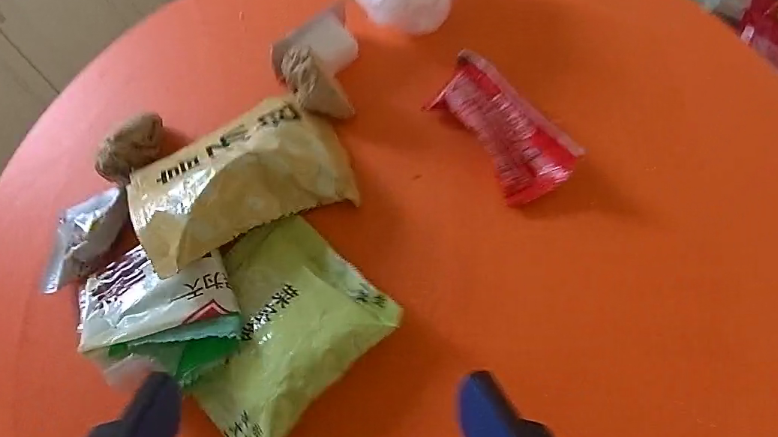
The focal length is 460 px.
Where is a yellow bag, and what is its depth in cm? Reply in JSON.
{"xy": [244, 182], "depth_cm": 18.0}
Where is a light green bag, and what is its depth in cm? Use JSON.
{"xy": [304, 340], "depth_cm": 15.5}
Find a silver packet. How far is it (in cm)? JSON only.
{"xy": [87, 234], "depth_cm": 20.2}
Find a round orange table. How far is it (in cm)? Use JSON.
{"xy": [626, 362], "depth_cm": 13.4}
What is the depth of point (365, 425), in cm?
15.1
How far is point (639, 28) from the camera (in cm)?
18.8
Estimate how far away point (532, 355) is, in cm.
14.5
